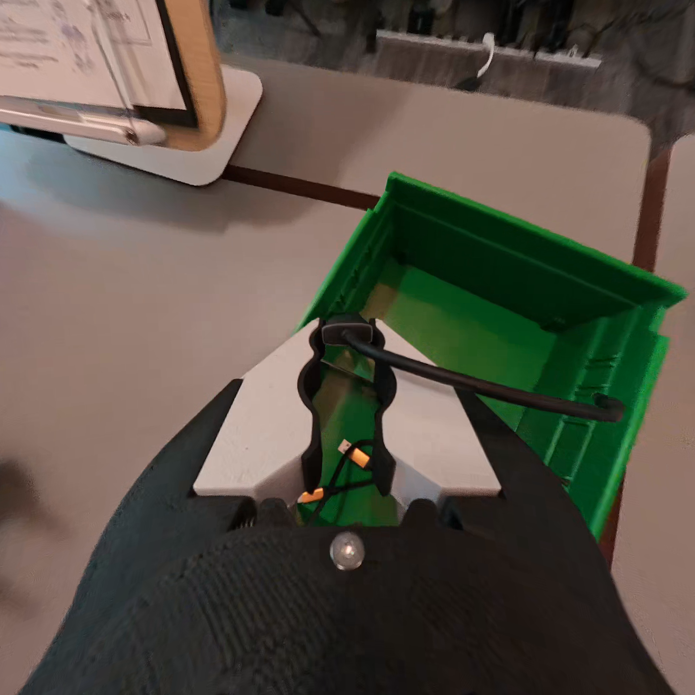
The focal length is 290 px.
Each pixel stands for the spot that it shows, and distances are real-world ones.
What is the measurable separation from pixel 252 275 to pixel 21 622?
39.8 centimetres

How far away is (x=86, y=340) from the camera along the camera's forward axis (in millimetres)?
322

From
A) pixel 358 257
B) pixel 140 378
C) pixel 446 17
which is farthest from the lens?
pixel 446 17

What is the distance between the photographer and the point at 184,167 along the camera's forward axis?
0.349 m

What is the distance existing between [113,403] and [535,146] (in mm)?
538

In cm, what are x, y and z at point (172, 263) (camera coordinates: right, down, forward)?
(-19.9, -9.5, 33.2)

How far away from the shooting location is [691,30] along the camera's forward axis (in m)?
1.157

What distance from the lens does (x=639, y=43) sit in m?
1.166

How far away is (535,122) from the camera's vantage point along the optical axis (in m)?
0.332

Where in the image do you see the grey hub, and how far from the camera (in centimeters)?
(346, 333), 11.7 centimeters

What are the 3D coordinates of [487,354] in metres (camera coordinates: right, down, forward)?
(0.138, 0.007, 0.288)

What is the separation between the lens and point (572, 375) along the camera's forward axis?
0.239 metres

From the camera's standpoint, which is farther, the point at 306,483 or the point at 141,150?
the point at 141,150

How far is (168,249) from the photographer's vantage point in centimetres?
33.5

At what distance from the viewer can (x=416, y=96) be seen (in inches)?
13.76

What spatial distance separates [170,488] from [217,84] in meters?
0.275

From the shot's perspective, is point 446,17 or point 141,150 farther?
point 446,17

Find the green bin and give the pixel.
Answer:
(586, 425)

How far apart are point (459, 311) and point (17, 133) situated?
0.604 m
